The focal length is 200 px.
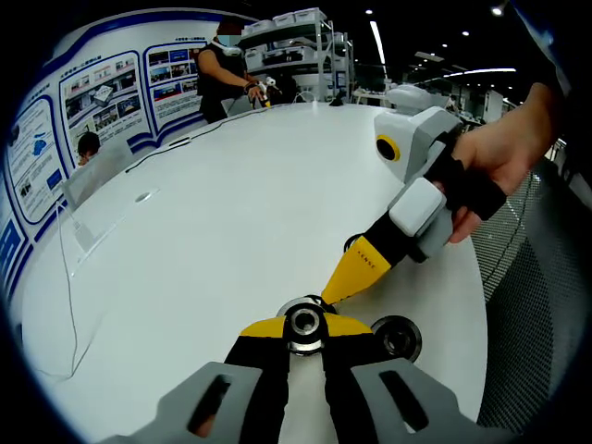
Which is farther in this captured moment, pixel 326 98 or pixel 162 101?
pixel 326 98

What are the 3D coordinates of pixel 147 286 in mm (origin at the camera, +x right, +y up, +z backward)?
(-175, -67, -164)

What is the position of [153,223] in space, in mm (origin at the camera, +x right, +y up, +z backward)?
(-244, 6, -255)

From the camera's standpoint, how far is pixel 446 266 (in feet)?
0.531

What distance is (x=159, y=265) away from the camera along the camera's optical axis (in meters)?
0.187

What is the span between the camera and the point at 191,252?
0.204m

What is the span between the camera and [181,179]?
370 millimetres

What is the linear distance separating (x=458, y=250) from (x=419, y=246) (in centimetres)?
12.5

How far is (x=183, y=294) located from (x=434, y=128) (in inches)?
10.37

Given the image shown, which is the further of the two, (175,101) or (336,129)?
(175,101)

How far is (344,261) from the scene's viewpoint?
0.127m

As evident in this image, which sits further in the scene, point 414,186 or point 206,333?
point 206,333

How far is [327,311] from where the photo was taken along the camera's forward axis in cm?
13.0

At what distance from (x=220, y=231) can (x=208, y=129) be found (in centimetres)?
91.6

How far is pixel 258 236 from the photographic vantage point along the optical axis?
21.7 cm

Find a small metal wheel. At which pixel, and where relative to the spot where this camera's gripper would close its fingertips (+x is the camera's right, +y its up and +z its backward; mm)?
[305,322], offset (-1, -7, -8)

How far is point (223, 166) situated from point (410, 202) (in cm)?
38.9

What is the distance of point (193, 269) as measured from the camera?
0.602ft
